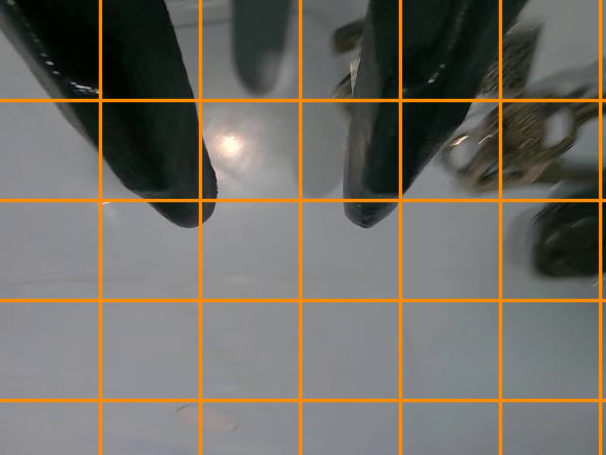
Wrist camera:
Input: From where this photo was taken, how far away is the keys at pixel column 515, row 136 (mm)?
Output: 113
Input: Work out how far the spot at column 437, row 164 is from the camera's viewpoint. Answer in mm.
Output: 122
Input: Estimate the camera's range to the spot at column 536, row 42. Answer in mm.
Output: 98
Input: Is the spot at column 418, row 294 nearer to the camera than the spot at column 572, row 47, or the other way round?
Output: spot at column 572, row 47
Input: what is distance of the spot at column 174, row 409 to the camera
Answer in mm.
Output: 274
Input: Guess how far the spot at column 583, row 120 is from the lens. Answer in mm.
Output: 107
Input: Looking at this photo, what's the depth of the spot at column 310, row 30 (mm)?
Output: 102
